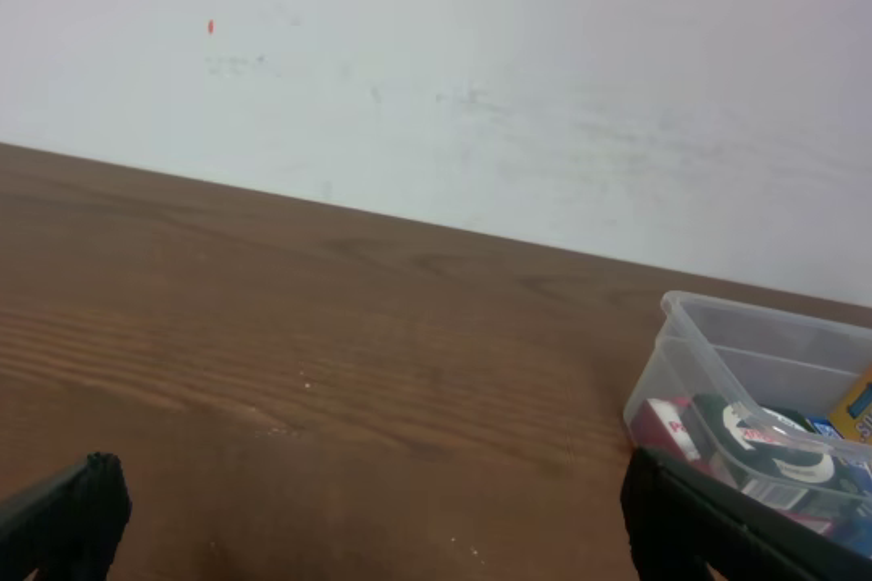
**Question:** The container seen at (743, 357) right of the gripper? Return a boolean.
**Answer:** true

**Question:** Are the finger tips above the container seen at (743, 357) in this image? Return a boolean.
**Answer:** false

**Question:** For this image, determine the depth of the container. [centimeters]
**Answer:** 36.1 centimeters

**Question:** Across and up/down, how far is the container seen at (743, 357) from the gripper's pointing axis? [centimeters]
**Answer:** 26.5 centimeters to the right and 12.8 centimeters down

